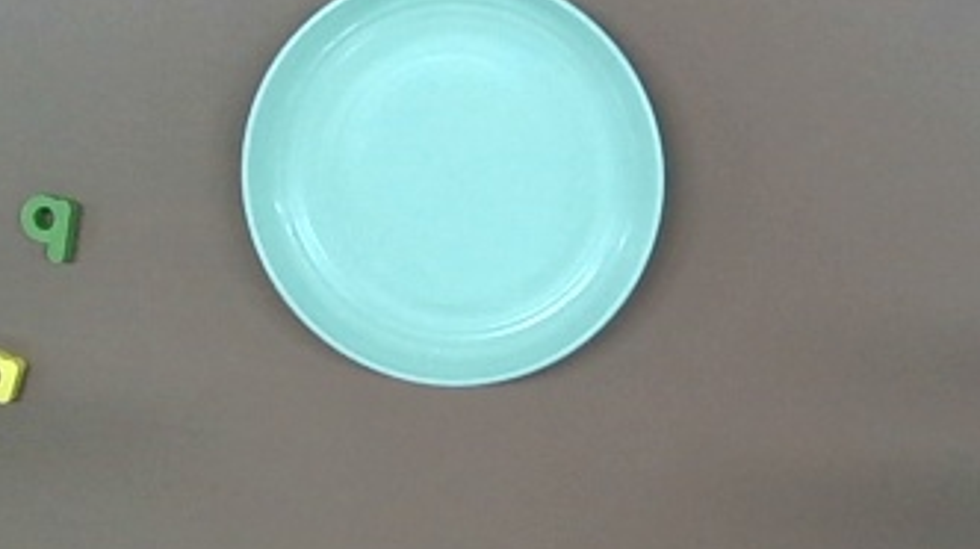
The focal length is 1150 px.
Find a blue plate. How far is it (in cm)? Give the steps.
Pixel: (450, 140)
Opposite edges: (243, 177), (662, 177)
Apparent size = 662 - 243 = 419 px
True size ≈ 19.8 cm
Depth = focal length * true size / apparent size = 1150 * 19.8 / 419 = 54.3 cm
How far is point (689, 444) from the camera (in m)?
0.58
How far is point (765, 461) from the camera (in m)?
0.58
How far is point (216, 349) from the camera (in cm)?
58.3
